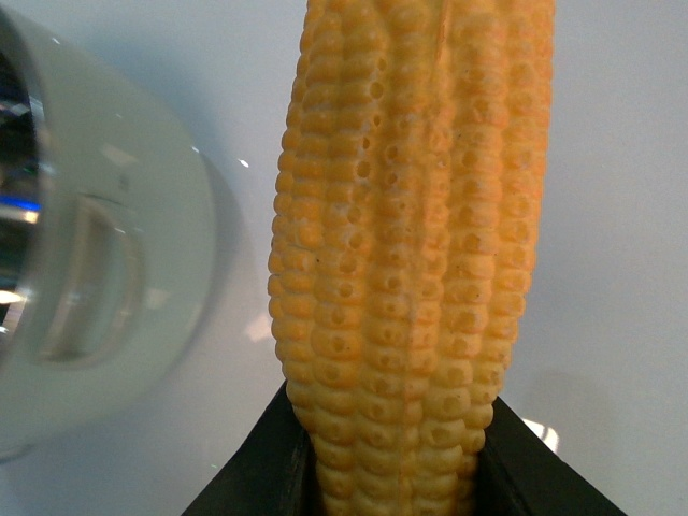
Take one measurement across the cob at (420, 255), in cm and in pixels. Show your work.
Physical size ≈ 4.2 cm
Endpoints: (272, 242), (533, 265)
Size in pixels = √((533 - 272)² + (265 - 242)²) = 262 px
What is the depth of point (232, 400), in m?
0.313
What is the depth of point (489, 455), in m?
0.065
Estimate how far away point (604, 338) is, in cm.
24.5
